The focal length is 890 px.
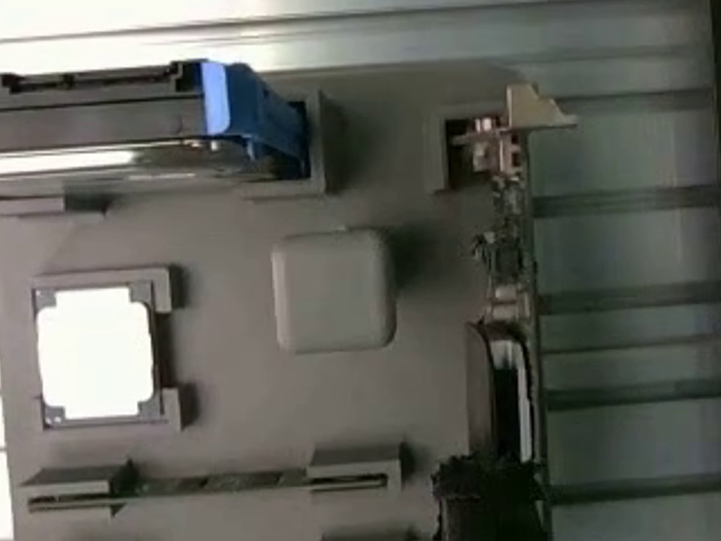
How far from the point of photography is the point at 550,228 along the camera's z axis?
0.358 m

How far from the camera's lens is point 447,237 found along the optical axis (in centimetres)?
35.7

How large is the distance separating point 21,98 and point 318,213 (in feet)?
0.528

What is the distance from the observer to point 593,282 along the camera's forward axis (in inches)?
14.10

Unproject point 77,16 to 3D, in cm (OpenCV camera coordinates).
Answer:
(-11.5, -10.4, 36.9)

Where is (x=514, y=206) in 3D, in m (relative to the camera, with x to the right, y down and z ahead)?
(0.051, -0.021, 0.287)

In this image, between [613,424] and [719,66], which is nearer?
[719,66]

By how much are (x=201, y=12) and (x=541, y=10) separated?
0.139 m

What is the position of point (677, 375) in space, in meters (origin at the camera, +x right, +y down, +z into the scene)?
(0.131, 0.043, 0.357)

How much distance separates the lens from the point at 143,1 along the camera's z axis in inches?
14.41

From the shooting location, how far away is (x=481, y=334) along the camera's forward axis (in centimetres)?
29.7

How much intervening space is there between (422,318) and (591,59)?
126 mm

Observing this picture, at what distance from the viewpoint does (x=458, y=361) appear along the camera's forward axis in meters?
0.361

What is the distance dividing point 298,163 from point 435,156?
49 mm

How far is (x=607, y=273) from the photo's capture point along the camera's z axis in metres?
0.357

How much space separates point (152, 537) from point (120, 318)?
92 mm

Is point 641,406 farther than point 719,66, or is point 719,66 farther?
point 641,406

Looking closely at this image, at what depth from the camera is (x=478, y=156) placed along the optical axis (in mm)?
301

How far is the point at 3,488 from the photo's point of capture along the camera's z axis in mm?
384

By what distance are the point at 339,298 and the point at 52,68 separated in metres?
0.214

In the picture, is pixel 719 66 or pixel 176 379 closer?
pixel 719 66
